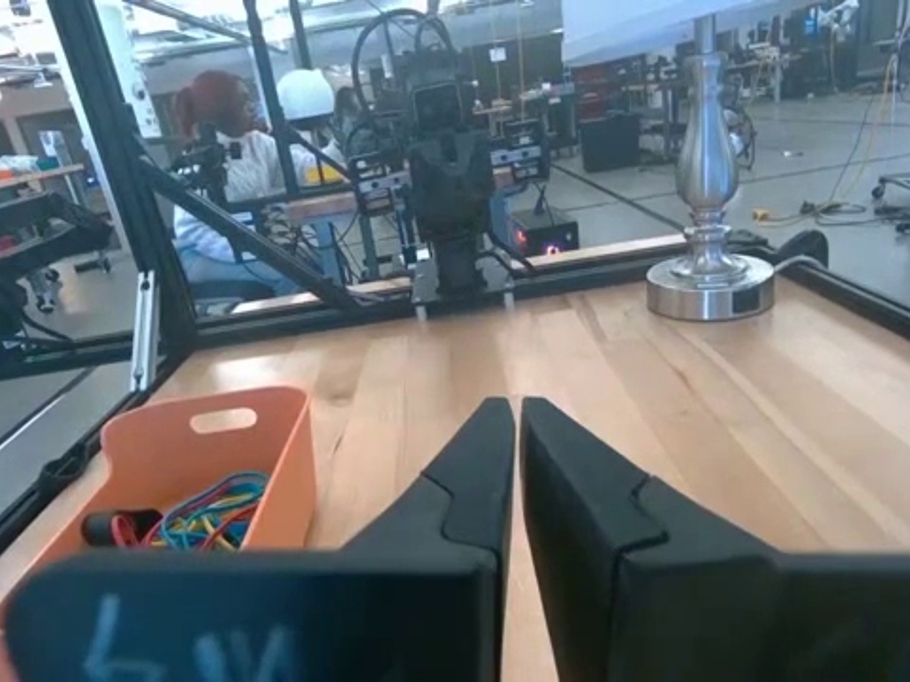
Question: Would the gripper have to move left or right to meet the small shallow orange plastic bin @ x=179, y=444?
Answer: Left

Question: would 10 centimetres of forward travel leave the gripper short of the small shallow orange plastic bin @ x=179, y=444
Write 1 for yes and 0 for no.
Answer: 1

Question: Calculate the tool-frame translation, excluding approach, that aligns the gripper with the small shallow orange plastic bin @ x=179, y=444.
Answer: Left by 19.3 centimetres, down by 15.3 centimetres

